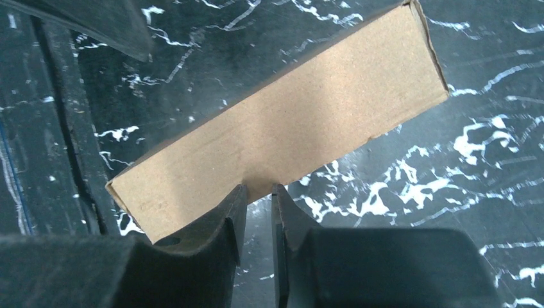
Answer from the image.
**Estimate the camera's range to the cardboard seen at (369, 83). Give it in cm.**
13.1 centimeters

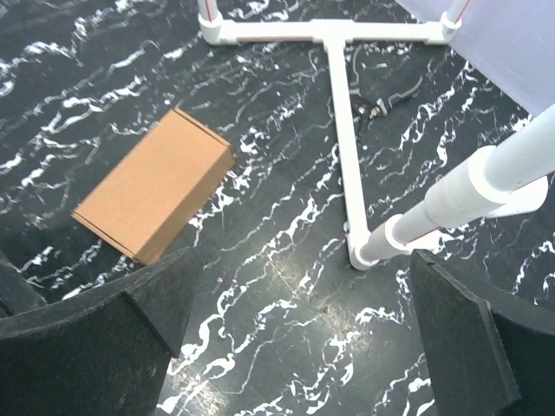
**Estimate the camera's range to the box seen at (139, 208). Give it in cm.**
44.5 centimeters

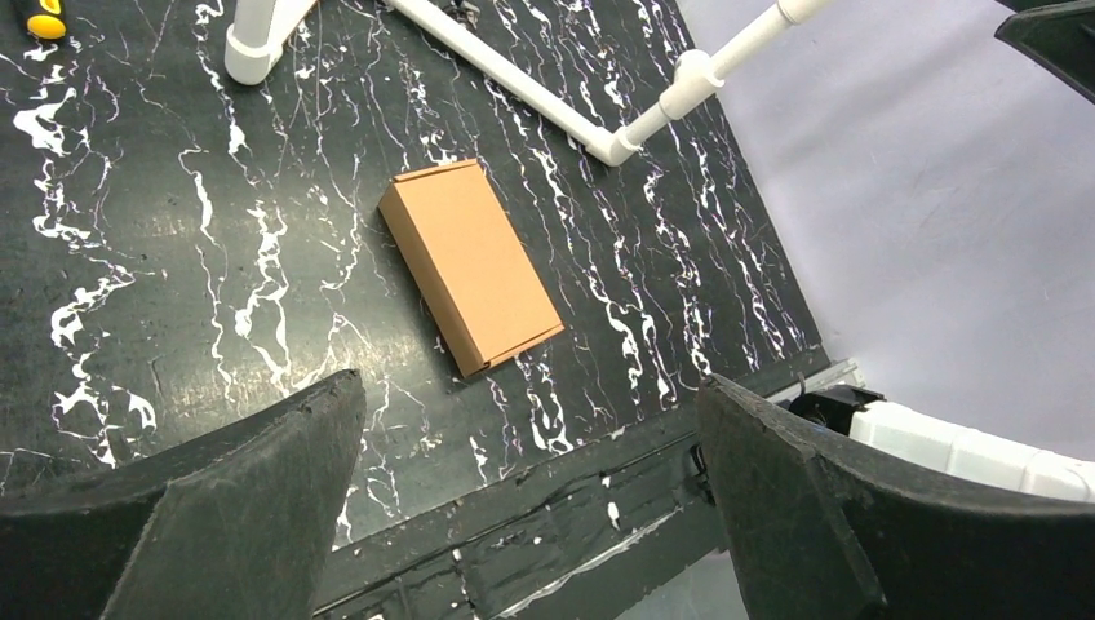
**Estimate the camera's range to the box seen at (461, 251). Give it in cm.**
48.9 centimeters

